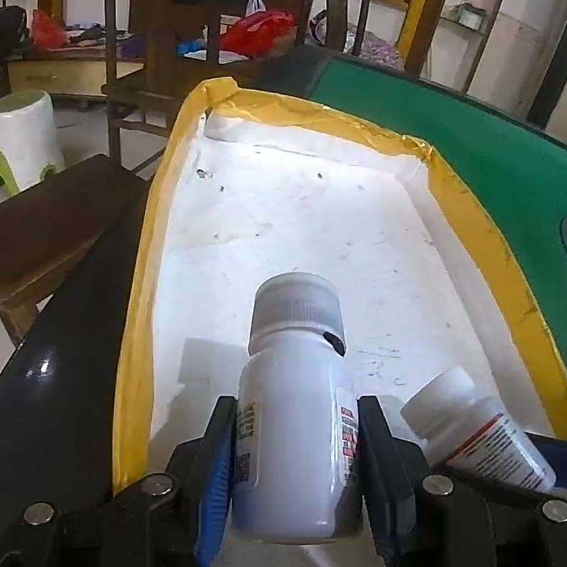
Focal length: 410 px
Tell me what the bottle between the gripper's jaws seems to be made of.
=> White plastic
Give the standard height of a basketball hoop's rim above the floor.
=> A standard basketball rim is 10 feet, or about 3.05 metres, above the floor.
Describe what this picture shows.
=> A black gripper holds a white bottle over a white tray edged with yellow tape, with a second white bottle lying to the right and wooden furniture in the background.
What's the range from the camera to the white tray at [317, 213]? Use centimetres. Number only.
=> 22.3
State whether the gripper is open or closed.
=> The gripper is closed around a bottle.
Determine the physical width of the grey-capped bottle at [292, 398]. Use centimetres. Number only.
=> 3.1
